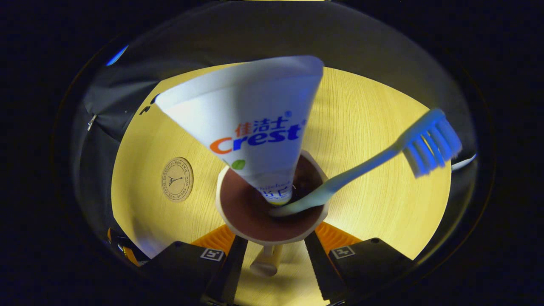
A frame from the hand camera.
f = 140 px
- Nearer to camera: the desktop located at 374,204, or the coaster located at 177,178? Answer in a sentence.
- Of the desktop located at 374,204 and the coaster located at 177,178, the one in front from the camera's view is the desktop.
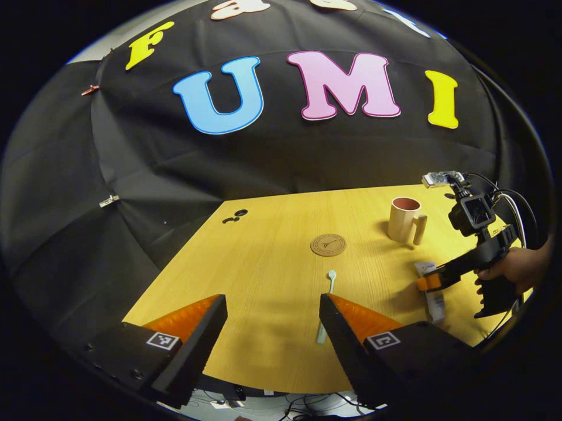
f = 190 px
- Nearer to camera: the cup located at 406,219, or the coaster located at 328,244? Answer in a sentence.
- Of the cup located at 406,219 and the coaster located at 328,244, the one in front from the camera's view is the cup.
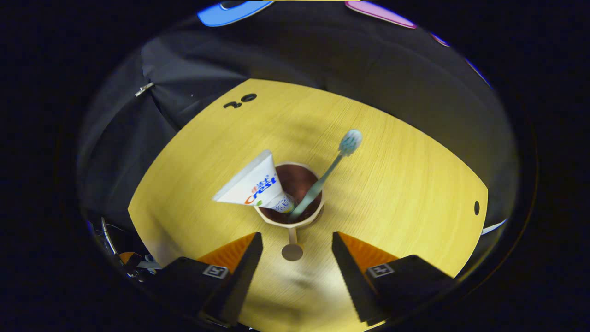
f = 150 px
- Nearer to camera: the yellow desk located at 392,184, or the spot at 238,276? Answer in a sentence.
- Of the yellow desk located at 392,184 and the spot at 238,276, the one in front from the camera's view is the spot at 238,276.
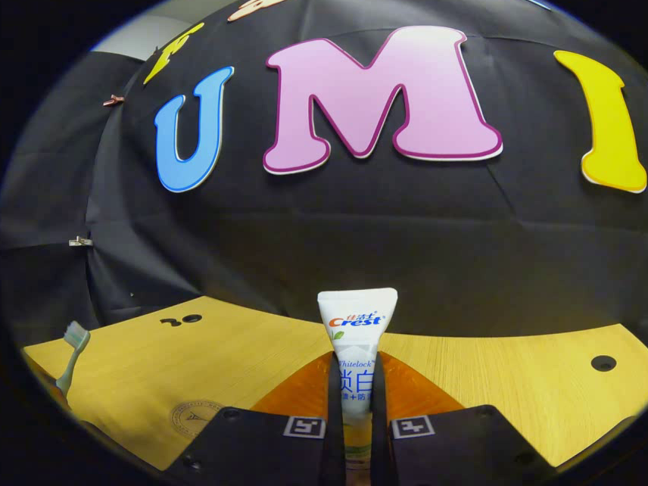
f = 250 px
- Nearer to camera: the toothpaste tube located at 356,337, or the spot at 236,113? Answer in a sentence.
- Of the toothpaste tube located at 356,337 and the spot at 236,113, the one in front from the camera's view is the toothpaste tube located at 356,337.
